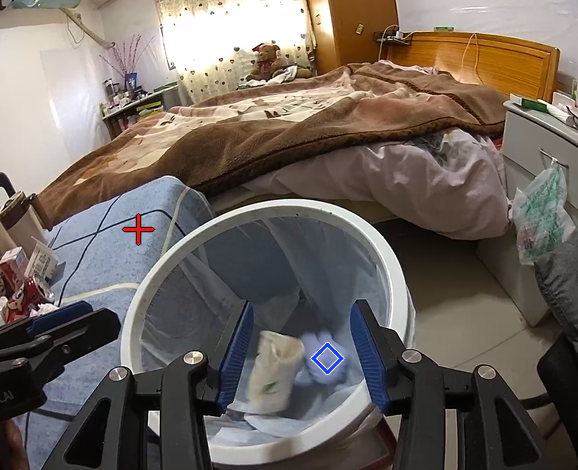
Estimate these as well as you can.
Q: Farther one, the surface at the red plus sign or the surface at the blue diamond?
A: the surface at the red plus sign
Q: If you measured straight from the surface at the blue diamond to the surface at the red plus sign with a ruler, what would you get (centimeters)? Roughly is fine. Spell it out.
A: thirty centimetres
